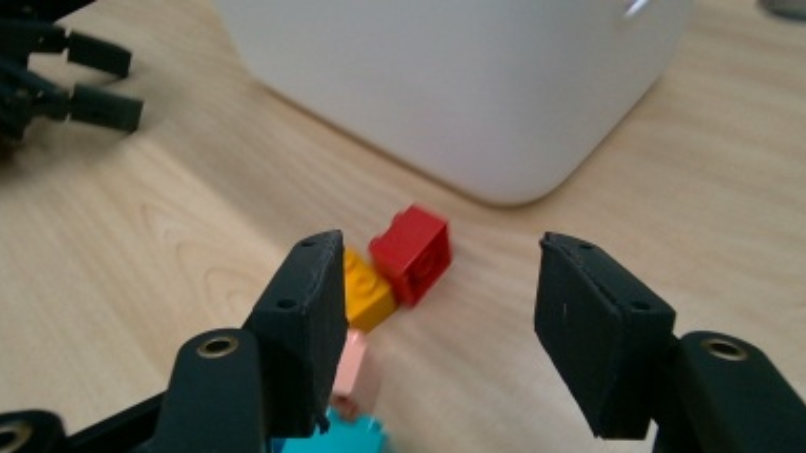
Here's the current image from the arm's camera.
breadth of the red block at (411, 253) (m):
0.034
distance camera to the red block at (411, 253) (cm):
18.7
